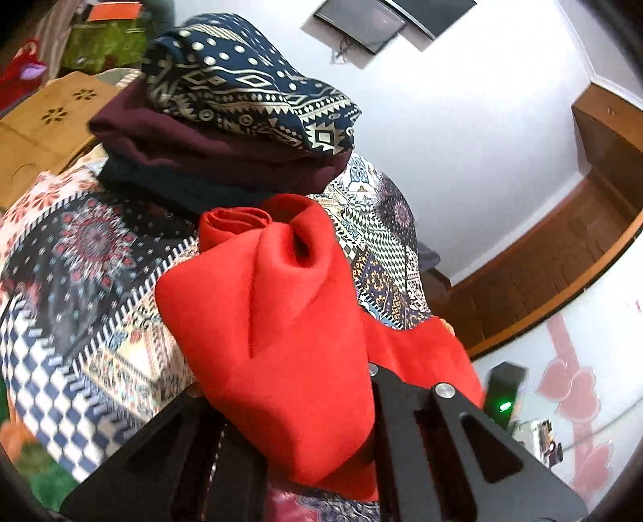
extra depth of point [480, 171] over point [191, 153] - 1231 millimetres
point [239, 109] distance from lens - 168 millimetres
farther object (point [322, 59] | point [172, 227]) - Point [322, 59]
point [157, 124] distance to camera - 156 millimetres
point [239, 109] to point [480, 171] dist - 1807 millimetres
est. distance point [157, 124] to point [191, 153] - 46 millimetres
